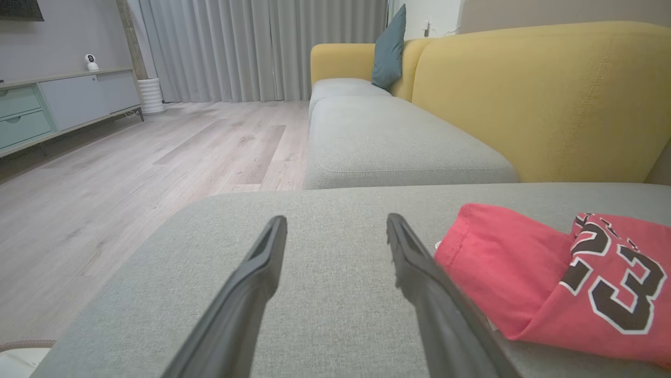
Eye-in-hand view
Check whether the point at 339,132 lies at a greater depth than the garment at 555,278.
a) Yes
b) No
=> a) Yes
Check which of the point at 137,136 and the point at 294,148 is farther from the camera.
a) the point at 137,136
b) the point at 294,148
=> a) the point at 137,136
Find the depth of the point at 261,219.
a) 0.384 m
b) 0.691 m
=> a) 0.384 m
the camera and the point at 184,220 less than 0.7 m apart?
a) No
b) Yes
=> b) Yes
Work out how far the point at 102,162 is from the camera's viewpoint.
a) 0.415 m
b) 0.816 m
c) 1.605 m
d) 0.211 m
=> c) 1.605 m
